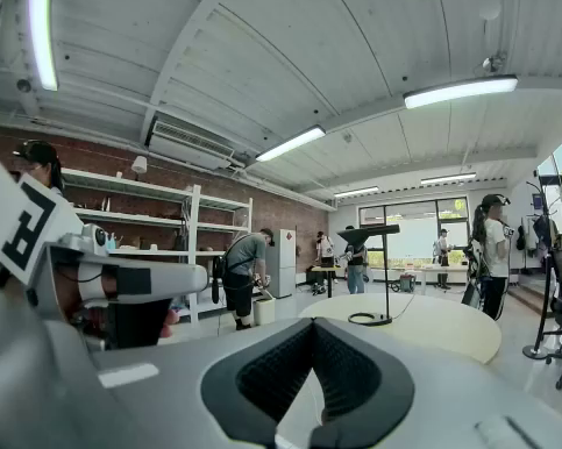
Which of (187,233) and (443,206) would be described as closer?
(187,233)

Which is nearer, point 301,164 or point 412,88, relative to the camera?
point 412,88

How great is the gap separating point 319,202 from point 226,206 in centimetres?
275.8

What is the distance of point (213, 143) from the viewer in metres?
2.628

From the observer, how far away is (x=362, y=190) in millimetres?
3648

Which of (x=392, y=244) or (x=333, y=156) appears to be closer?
(x=333, y=156)

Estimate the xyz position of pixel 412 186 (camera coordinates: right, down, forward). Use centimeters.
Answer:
(345.0, -106.3, 382.9)

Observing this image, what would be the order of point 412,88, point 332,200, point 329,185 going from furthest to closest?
point 332,200 > point 329,185 > point 412,88

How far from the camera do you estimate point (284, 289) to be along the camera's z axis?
11.141ft

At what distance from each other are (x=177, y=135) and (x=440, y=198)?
5.829 meters

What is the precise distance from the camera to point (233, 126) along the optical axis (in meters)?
2.338

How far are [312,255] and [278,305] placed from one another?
7.596ft

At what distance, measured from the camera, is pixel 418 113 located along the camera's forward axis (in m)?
1.574

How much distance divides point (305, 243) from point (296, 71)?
4.005 meters

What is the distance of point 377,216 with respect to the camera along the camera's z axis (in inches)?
187.66

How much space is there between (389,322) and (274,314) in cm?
172.5

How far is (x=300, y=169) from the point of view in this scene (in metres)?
3.629

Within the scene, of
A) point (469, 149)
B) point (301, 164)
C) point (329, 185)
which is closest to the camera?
point (469, 149)

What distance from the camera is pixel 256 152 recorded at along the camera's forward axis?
2.812m

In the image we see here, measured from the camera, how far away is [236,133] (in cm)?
250.4

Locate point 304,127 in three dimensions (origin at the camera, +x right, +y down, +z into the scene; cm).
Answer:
(28.6, -135.4, 226.9)

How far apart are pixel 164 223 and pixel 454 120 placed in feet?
13.901

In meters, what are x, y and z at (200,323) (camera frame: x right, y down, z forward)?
(-1.110, 1.297, 2.113)
